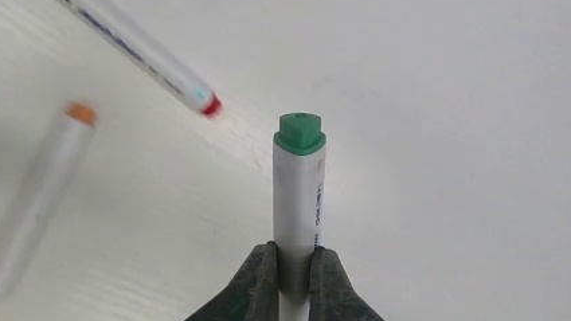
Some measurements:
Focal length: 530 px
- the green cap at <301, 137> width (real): 1.1 cm.
